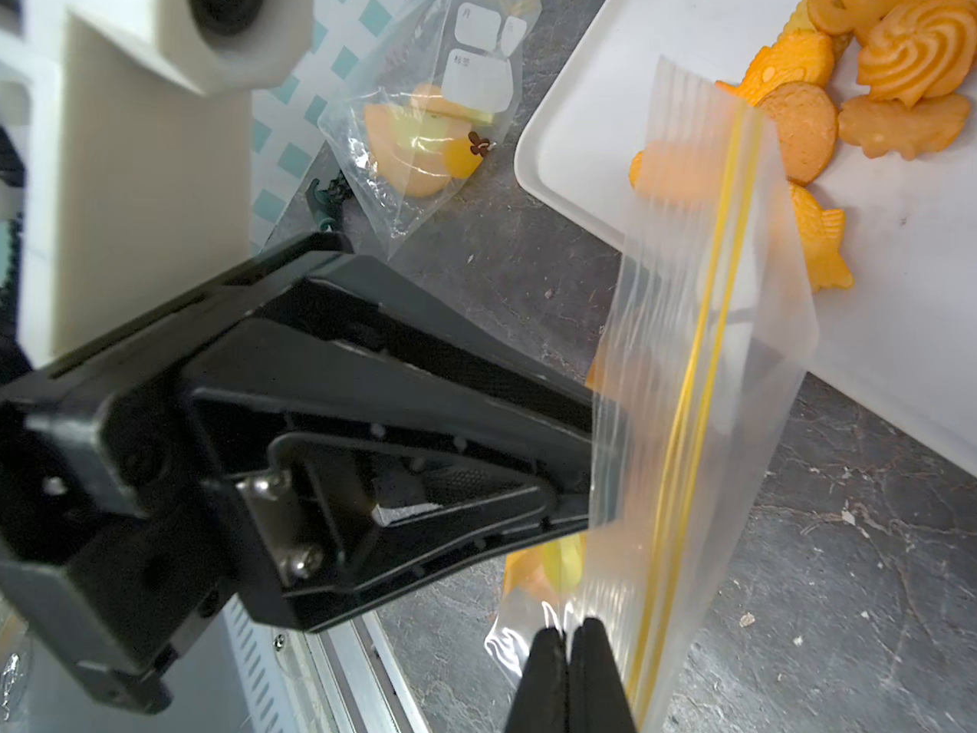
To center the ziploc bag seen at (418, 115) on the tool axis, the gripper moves 9.4 centimeters left and 7.9 centimeters up.
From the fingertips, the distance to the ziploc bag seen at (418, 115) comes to 32.0 centimeters.
